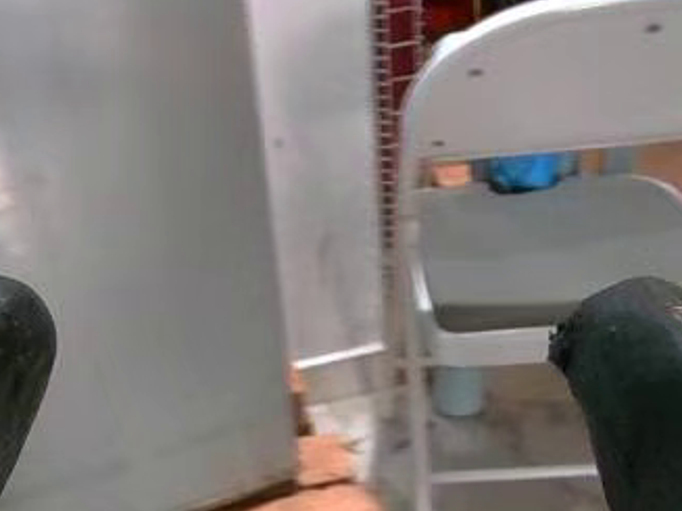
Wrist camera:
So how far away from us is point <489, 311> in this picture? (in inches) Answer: Somewhere near 37.3 inches.
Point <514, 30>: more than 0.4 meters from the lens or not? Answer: yes
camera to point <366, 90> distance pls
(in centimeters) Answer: I'd estimate 127.7 centimeters.
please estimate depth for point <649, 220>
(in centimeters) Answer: Somewhere near 110.9 centimeters.
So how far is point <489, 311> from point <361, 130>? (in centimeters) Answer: Around 45.3 centimeters, point to point.
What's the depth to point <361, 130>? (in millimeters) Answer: Point <361, 130> sits about 1301 millimeters away.
